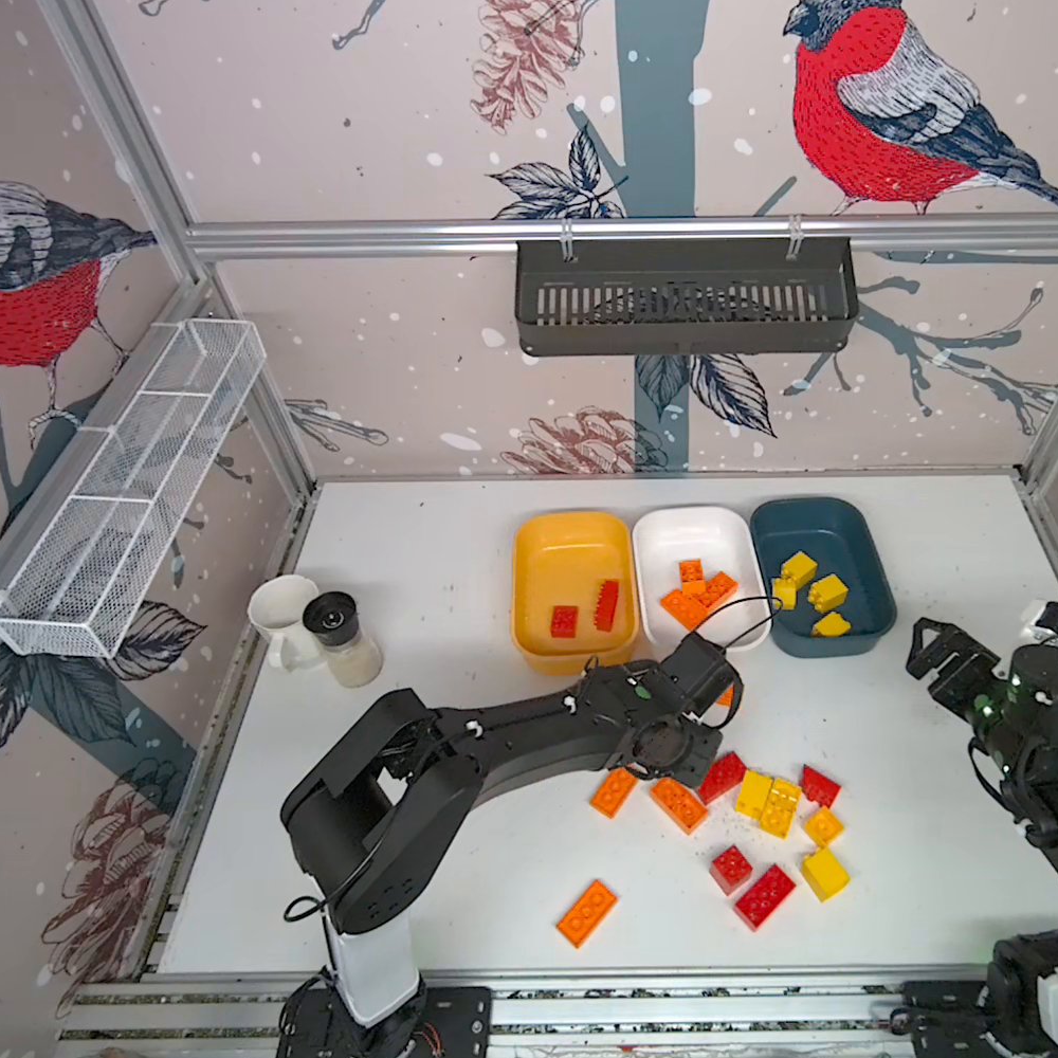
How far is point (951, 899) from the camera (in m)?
0.826
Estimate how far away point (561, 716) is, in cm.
58.9
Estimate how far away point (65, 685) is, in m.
0.772
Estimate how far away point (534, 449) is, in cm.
123.6
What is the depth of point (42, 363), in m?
0.750
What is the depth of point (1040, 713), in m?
0.606
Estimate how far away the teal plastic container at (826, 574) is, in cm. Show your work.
Edge pixels: (809, 492), (842, 655)
Real size ≈ 24.3 cm
Size in pixels = √((842 - 809)² + (655 - 492)²) = 166 px
Focal length ≈ 770 px
Distance from the camera = focal length · real size / size in pixels = 770 · 24.3 / 166 = 112.7 cm
